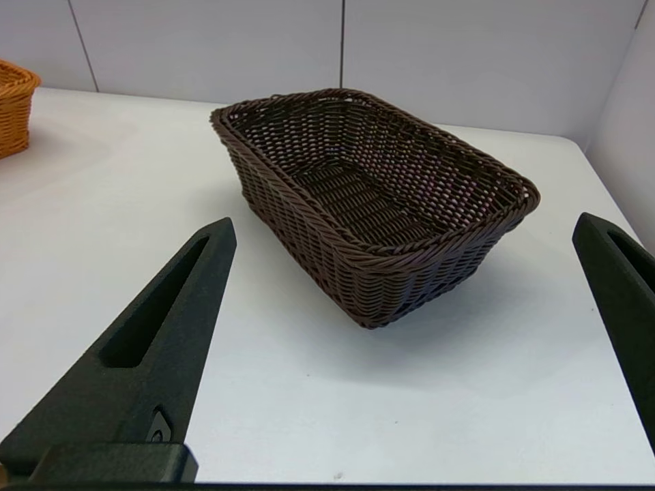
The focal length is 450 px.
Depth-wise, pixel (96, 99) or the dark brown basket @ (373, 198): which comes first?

the dark brown basket @ (373, 198)

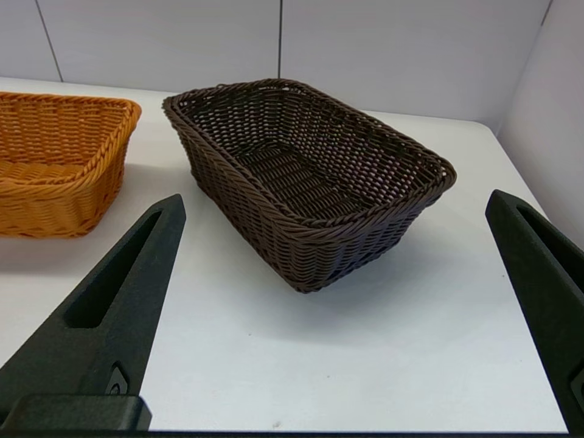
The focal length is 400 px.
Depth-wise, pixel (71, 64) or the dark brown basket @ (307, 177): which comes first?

the dark brown basket @ (307, 177)

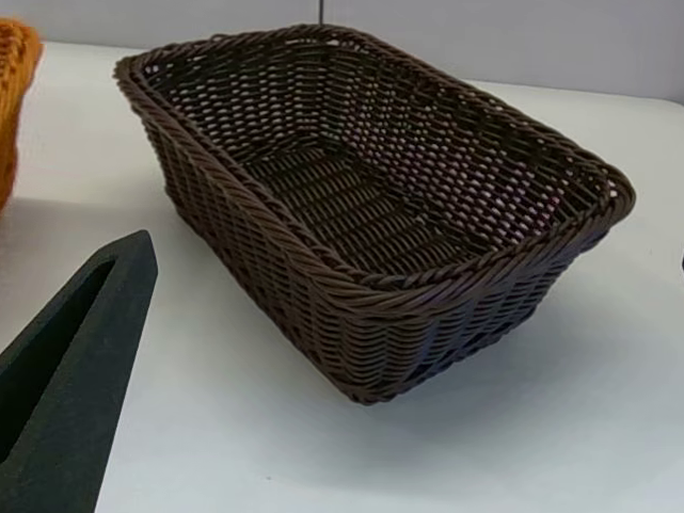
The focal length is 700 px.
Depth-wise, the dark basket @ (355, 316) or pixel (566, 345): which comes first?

the dark basket @ (355, 316)

